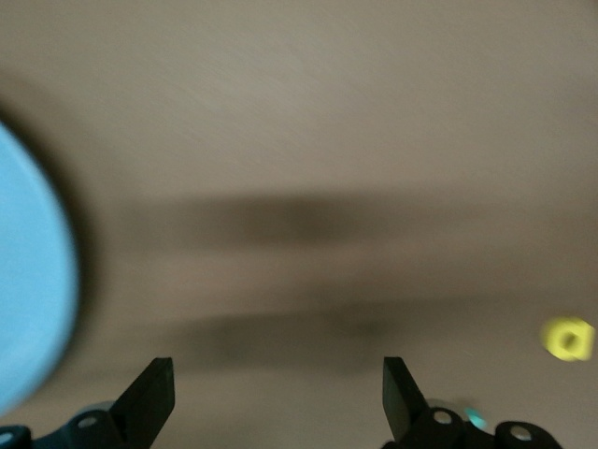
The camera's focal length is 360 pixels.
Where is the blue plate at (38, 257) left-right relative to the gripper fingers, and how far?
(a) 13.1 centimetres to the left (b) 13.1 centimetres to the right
(a) 13.1 centimetres to the left
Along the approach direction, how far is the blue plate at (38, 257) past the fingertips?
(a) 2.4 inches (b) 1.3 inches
(b) 1.3 inches
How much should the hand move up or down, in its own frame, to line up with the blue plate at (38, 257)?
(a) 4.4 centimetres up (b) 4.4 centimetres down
(a) 4.4 centimetres up
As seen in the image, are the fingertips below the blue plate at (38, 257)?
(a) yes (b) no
(a) yes
